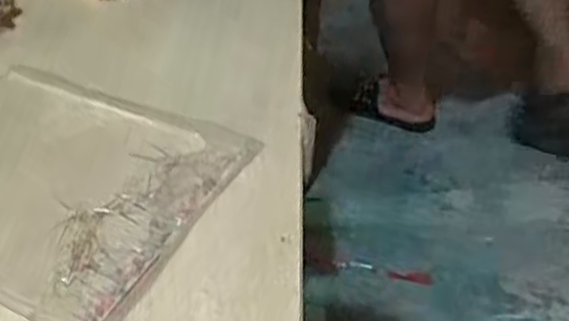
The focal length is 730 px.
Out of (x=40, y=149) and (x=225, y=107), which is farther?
(x=225, y=107)

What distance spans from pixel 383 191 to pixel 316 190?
123 mm

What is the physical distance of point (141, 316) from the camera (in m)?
0.356

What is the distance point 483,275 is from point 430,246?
0.106 m

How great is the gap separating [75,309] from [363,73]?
47.45 inches

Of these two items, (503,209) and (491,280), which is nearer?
(491,280)

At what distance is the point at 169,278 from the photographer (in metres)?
0.374

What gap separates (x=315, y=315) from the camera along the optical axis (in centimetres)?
116.2

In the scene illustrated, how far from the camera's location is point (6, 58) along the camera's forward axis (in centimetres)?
54.9

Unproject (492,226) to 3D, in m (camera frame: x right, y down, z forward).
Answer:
(0.347, 0.111, 1.286)

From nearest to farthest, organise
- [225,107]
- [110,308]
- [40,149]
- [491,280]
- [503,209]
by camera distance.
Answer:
[110,308]
[40,149]
[225,107]
[491,280]
[503,209]

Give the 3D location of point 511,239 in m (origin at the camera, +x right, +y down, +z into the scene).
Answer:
(0.369, 0.130, 1.258)

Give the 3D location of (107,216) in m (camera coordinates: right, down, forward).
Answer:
(-0.101, 0.032, 0.409)

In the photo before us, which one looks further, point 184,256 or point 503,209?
point 503,209

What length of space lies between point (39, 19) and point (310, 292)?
2.416 feet

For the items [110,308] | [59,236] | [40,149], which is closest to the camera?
[110,308]

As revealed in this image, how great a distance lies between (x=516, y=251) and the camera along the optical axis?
4.053 ft

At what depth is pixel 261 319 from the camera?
360 mm

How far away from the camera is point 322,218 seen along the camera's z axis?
1.319 metres

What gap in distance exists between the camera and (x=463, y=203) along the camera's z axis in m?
1.339

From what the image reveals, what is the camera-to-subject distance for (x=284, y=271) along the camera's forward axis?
37.9 cm

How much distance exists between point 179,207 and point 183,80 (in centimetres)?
14.9

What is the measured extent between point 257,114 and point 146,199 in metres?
0.110
